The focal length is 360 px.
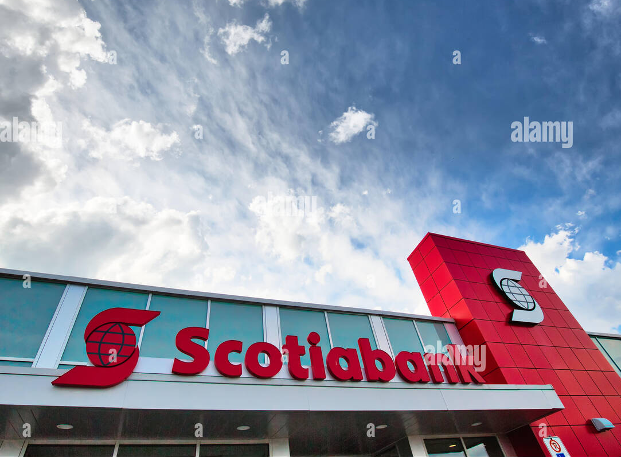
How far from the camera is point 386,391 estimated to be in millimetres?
9148

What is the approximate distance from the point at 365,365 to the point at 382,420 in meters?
1.40

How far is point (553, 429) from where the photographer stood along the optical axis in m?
11.6

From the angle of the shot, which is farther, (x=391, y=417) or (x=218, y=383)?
(x=391, y=417)

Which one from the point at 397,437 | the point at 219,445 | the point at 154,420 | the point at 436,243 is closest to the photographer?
the point at 154,420

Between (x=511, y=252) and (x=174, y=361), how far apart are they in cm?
1728

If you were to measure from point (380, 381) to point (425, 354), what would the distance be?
179 cm

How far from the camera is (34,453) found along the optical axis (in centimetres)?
750

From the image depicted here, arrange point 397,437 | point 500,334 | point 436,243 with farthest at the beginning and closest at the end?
point 436,243
point 500,334
point 397,437

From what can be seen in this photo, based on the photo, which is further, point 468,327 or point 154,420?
point 468,327

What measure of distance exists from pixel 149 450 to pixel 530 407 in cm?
1033

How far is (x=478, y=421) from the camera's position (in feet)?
35.3

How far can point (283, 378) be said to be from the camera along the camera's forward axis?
8.61 metres

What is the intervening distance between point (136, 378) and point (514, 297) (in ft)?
49.6

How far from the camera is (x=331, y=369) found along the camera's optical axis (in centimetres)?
917

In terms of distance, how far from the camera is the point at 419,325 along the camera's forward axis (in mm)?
14370

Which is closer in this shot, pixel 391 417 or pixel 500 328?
pixel 391 417

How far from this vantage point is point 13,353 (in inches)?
313

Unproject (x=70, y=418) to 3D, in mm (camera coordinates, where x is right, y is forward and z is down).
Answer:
(-4960, 6951, 3945)

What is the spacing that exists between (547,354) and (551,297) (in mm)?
3965

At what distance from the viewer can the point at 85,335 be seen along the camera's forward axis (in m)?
7.44

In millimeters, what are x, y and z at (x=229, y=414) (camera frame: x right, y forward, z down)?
(-1843, 7809, 4184)

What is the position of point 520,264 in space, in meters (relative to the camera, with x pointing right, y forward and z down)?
(10.32, 18.41, 1.80)
